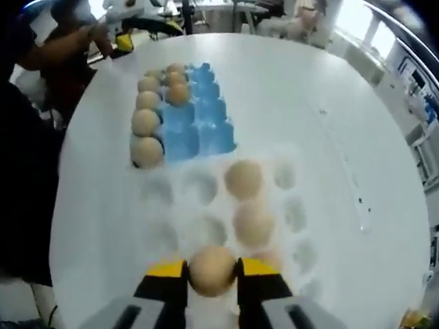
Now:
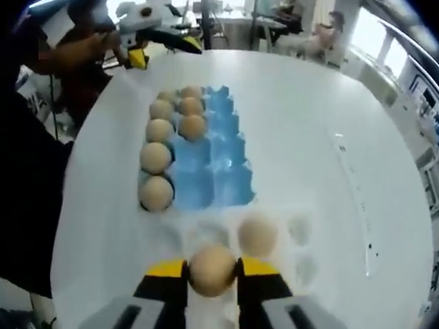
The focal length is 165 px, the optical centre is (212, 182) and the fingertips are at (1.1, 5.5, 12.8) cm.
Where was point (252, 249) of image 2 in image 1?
[239, 190]
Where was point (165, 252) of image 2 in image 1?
[157, 204]
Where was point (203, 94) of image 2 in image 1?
[186, 69]
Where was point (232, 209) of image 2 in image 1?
[217, 157]
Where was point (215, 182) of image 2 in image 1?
[200, 136]
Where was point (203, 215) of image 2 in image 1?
[191, 165]
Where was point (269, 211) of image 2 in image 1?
[252, 158]
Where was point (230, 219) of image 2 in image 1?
[216, 167]
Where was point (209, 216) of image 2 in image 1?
[196, 165]
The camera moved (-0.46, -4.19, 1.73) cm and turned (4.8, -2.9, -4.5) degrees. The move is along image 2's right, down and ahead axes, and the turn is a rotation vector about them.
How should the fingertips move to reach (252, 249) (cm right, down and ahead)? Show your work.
Match in image 1: (239, 190)
Lens distortion: too large to triangulate
Depth: about 15.6 cm
Right of the camera: about 4.1 cm
Down from the camera: about 6.9 cm
Offset = (right, down, depth) - fingertips = (4.1, 6.9, 15.6) - (1.1, 5.5, 12.8) = (3.0, 1.4, 2.8) cm
Between the fingers? no
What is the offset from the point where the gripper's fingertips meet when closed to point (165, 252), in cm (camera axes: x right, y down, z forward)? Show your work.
Match in image 1: (157, 204)
Lens distortion: too large to triangulate
Depth: about 16.5 cm
Right of the camera: about -5.2 cm
Down from the camera: about 7.8 cm
Offset = (right, down, depth) - fingertips = (-5.2, 7.8, 16.5) - (1.1, 5.5, 12.8) = (-6.3, 2.3, 3.7) cm
Between the fingers? no
